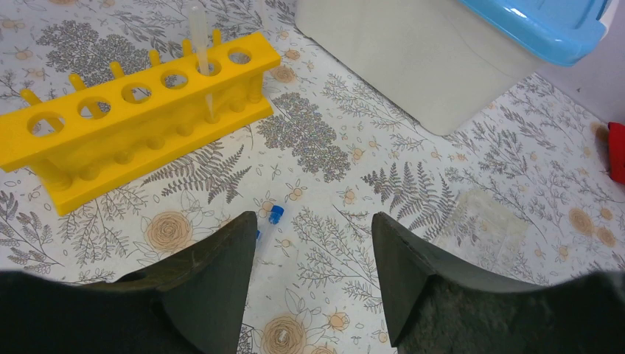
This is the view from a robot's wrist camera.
Q: What direction, left or right, puts the gripper in line with the blue cap located at (276, 213)?
A: left
Q: Determine the axial distance between the fingertips and the blue cap located at (276, 213). Give it in millimetres. Roughly is fine.
A: 101 millimeters
Q: Checking alignment with the blue lid located at (556, 27): does the arm go left or right?
A: right
